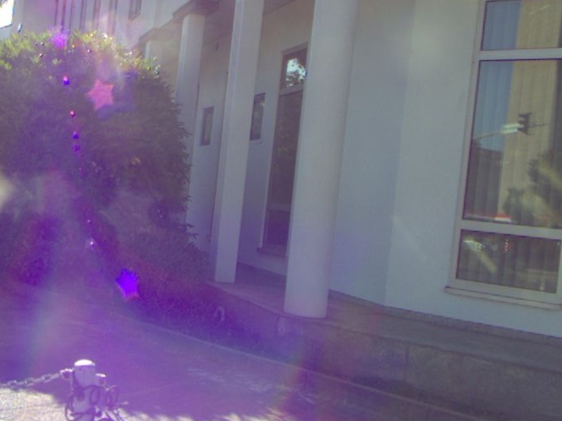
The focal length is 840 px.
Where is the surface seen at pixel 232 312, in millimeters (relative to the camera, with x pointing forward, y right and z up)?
(8739, -525, -1009)

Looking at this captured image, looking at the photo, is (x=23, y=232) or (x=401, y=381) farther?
(x=23, y=232)

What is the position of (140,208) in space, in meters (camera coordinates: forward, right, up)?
(9.48, -1.60, 0.02)

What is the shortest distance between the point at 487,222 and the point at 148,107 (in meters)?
3.89

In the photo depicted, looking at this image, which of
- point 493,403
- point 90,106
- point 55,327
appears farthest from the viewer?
point 90,106

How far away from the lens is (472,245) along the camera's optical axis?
856 cm

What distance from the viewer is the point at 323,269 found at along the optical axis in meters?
7.62

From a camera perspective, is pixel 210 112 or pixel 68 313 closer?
pixel 68 313

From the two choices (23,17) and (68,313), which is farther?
(23,17)

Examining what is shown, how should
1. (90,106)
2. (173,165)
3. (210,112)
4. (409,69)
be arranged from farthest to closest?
(210,112) > (173,165) > (90,106) > (409,69)

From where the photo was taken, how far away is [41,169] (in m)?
8.98

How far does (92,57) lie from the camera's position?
9842 mm

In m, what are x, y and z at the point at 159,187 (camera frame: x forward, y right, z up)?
(9.76, -1.43, 0.26)

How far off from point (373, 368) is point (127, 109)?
4.18 meters

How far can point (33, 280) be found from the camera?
953 centimetres

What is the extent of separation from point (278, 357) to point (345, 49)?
8.69 feet

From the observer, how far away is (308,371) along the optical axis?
695 centimetres

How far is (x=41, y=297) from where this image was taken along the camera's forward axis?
9.23m

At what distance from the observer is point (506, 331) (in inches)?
321

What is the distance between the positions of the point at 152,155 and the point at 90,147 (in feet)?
2.63

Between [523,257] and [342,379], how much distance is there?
2191 mm

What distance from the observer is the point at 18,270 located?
9.25 metres

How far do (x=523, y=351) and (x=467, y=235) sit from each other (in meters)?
1.34
